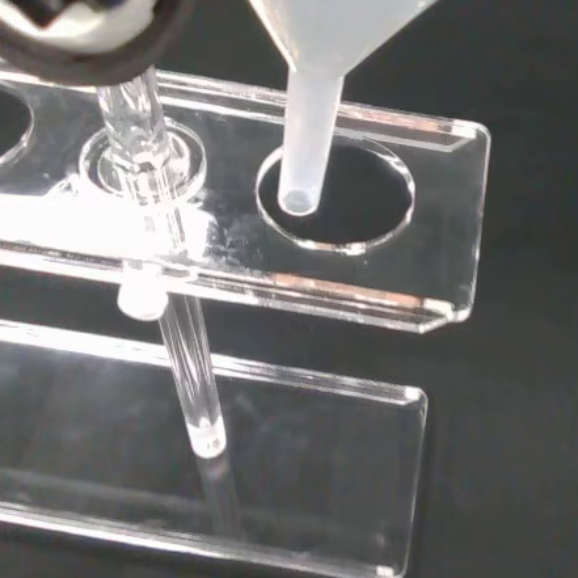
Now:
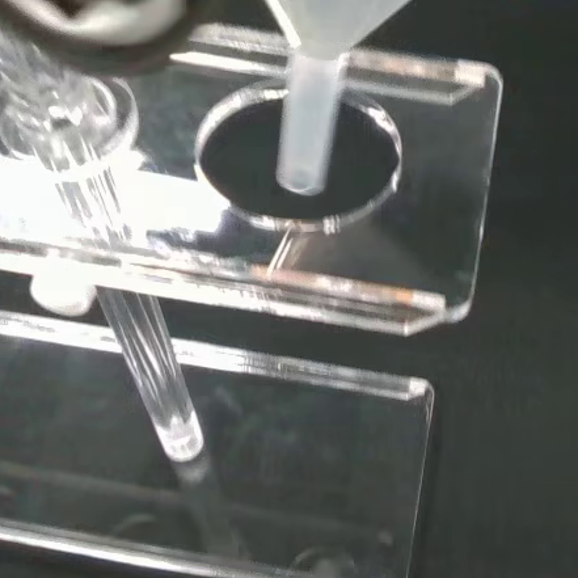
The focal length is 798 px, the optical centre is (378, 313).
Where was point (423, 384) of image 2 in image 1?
[418, 392]
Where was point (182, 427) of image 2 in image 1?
[210, 428]
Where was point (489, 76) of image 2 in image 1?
[479, 132]
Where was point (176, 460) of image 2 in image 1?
[201, 457]
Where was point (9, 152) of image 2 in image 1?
[105, 187]
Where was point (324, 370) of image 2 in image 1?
[331, 380]
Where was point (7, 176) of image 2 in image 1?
[102, 205]
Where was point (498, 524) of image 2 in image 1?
[485, 514]
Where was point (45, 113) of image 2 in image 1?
[134, 157]
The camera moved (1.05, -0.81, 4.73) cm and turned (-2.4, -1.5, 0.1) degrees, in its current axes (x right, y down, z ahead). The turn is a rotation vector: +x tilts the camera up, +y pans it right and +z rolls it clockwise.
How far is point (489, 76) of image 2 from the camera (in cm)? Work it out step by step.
Match in image 1: (479, 132)
Lens distortion: small
With the camera's turn undone = (479, 132) rotated by (2.4, 1.5, -0.1) degrees = (501, 96)
Shift in y = 96 - 76 = 20 px
Pixels from centre = 96 - 313 = -217 px
Depth = (focal length * move down - pixels from centre * move ahead) / shift = (798 * (-0.81) - (-217) * 4.73) / 20 = (-646.38 - (-1026.41)) / 20 = 380.03 / 20 = 19.0 cm
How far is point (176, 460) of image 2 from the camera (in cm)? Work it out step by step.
Match in image 1: (201, 457)
Lens distortion: small
With the camera's turn undone = (201, 457) rotated by (2.4, 1.5, -0.1) degrees = (224, 422)
Shift in x = 224 - 176 = 48 px
Pixels from centre = 224 - 378 = -154 px
Depth = (focal length * move right - pixels from centre * move ahead) / shift = (798 * 1.05 - (-154) * 4.73) / 48 = (837.9 - (-728.42)) / 48 = 1566.32 / 48 = 32.6 cm
